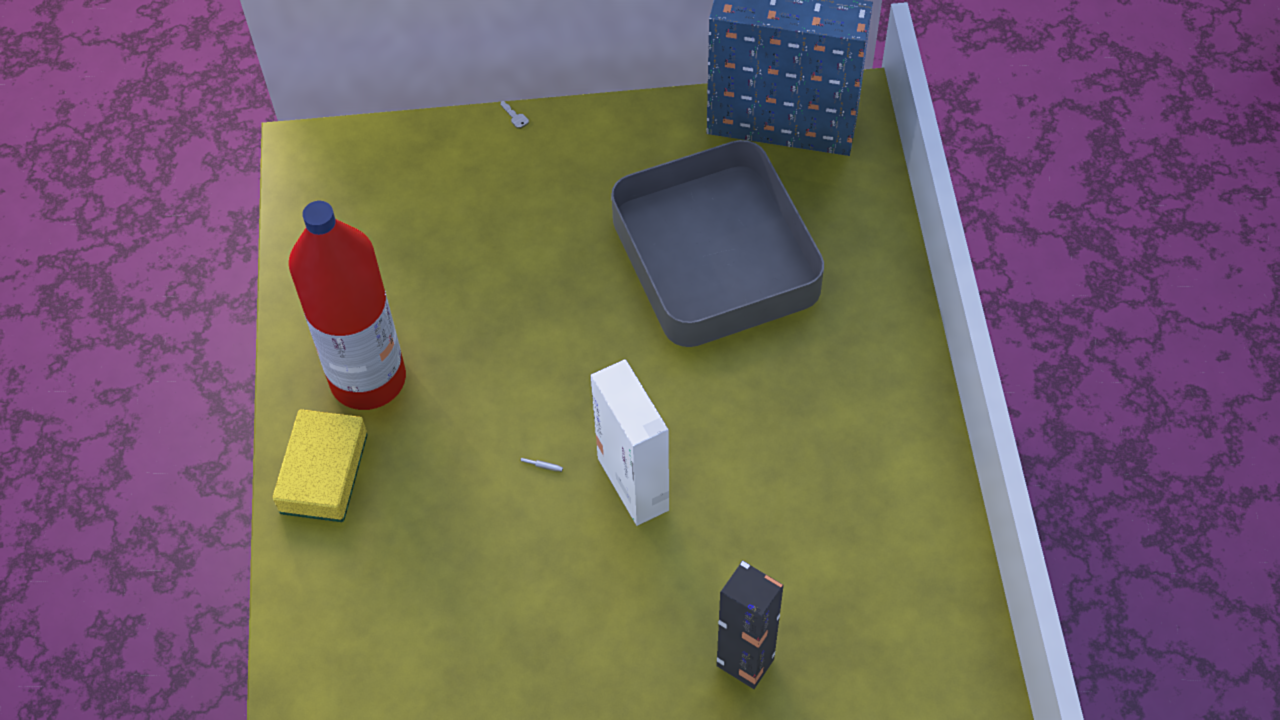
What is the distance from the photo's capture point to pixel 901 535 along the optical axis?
1809 mm

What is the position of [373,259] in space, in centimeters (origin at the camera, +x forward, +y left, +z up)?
(172.6, 27.2, 10.2)

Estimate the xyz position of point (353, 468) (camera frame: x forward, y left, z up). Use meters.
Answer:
(1.842, 0.312, -0.118)

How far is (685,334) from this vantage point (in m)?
1.917

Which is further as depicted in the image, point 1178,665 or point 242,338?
point 242,338

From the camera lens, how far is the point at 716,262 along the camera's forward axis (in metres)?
1.996

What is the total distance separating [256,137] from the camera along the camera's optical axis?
311.4 centimetres

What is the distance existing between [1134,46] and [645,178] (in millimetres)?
1533

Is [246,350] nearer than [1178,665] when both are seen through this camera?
No

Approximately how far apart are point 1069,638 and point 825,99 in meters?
1.021

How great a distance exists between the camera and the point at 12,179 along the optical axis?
121.00 inches

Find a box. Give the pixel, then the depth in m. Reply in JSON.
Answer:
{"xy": [787, 71], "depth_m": 1.973}

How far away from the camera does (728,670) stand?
1723mm

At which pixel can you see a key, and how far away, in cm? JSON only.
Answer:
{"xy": [516, 118], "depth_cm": 211.6}

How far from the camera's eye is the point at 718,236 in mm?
2016

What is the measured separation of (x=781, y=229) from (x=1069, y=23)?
1448mm

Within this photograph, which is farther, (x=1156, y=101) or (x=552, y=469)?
(x=1156, y=101)

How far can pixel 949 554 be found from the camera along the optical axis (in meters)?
1.796

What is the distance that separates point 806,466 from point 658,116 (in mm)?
522
